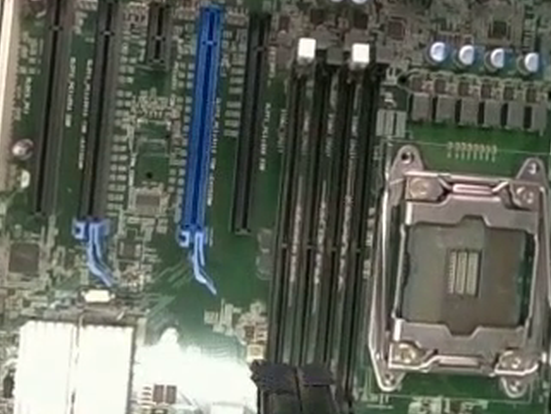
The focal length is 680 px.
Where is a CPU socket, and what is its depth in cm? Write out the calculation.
Pixel: (460, 272)
Edge pixels: (461, 373), (469, 175)
Apparent size = √((469 - 461)² + (373 - 175)²) = 198 px
Physical size ≈ 8.3 cm
Depth = focal length · physical size / apparent size = 680 · 8.3 / 198 = 28.5 cm
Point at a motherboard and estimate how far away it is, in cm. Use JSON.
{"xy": [224, 143], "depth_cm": 28.0}
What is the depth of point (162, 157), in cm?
27.9
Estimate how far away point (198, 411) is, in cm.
27.8
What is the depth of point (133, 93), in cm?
27.8
